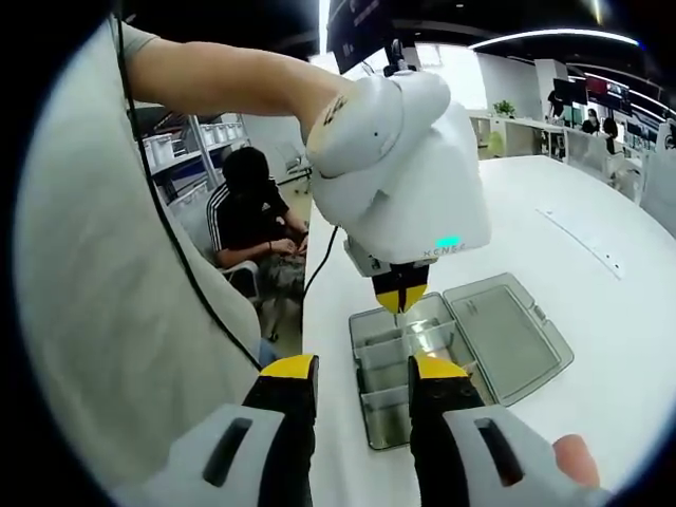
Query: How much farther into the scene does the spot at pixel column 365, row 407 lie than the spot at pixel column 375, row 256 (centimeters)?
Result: 9.5 centimeters
